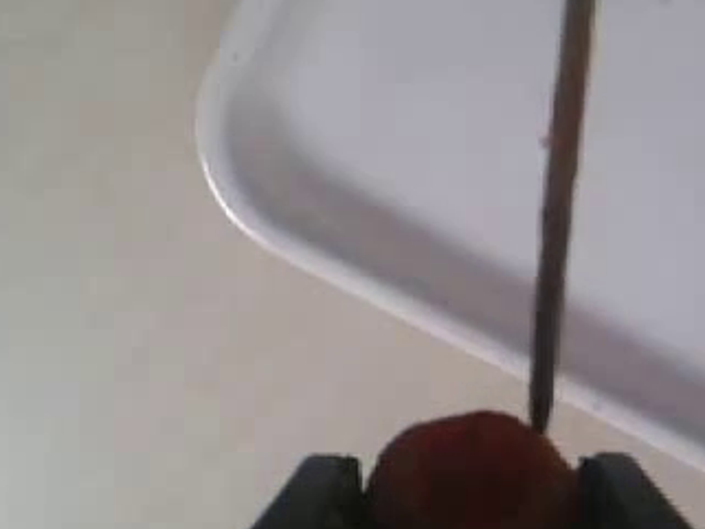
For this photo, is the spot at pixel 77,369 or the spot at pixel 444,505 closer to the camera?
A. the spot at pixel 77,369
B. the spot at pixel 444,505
B
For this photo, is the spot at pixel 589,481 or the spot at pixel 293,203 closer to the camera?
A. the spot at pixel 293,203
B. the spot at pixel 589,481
B
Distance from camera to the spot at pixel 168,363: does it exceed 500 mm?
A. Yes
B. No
B
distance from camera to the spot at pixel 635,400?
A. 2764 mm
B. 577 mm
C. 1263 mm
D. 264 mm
D
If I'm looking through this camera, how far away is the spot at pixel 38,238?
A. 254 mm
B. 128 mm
A
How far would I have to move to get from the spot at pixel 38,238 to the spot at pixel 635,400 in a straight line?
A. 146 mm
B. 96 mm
A
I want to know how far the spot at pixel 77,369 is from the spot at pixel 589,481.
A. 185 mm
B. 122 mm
A
